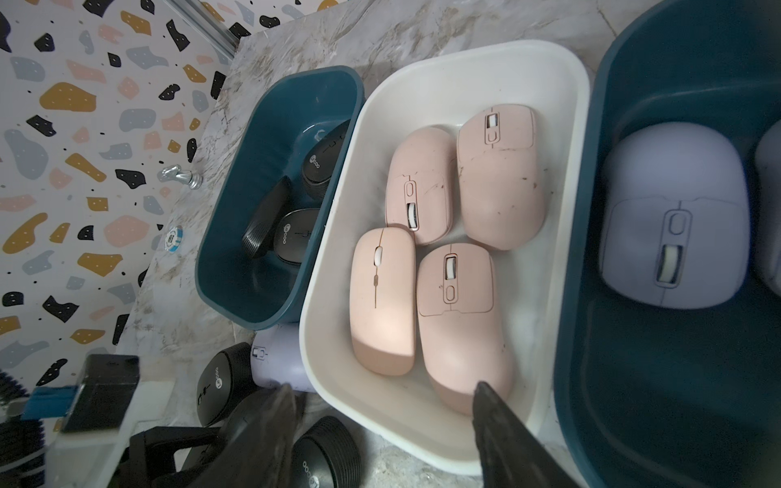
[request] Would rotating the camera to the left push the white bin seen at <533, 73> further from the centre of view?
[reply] yes
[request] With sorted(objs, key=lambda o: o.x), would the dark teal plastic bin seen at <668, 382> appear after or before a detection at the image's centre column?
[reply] after
